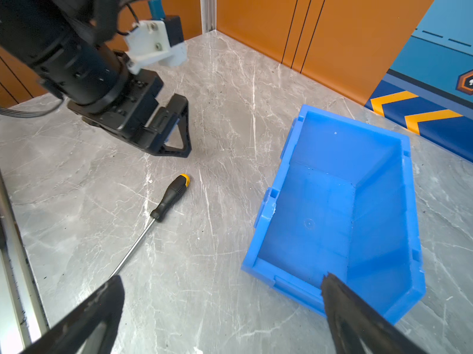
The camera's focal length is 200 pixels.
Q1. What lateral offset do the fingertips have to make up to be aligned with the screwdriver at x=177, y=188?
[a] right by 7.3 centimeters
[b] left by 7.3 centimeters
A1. [b] left by 7.3 centimeters

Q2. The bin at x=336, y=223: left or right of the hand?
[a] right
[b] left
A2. [a] right

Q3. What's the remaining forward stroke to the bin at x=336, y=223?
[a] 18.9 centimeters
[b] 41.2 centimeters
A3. [a] 18.9 centimeters

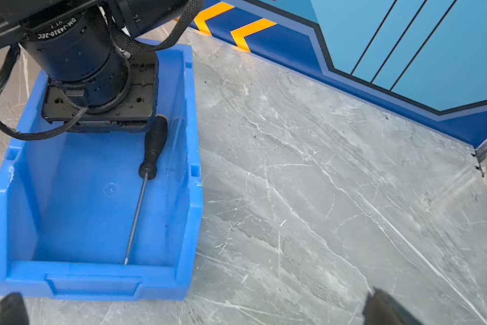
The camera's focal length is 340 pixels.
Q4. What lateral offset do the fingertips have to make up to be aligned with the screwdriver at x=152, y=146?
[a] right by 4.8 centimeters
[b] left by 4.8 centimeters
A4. [b] left by 4.8 centimeters

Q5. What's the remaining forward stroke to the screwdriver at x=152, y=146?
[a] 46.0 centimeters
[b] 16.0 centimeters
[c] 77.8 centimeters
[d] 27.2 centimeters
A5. [d] 27.2 centimeters

